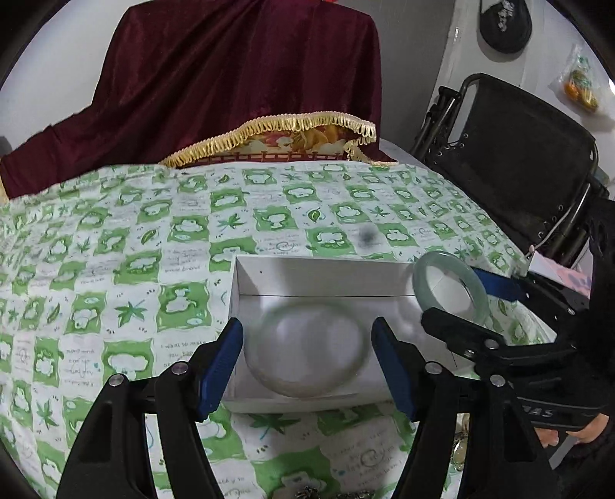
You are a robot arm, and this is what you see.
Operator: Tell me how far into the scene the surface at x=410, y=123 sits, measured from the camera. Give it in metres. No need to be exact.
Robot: 0.70 metres
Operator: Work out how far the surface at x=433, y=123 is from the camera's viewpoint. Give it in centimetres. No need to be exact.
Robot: 60 centimetres
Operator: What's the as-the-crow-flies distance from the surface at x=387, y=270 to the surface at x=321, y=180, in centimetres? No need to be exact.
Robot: 20 centimetres
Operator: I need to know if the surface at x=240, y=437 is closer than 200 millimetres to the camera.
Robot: Yes
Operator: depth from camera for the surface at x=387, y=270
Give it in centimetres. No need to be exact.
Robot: 18 centimetres
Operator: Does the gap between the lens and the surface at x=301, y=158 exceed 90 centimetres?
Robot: No
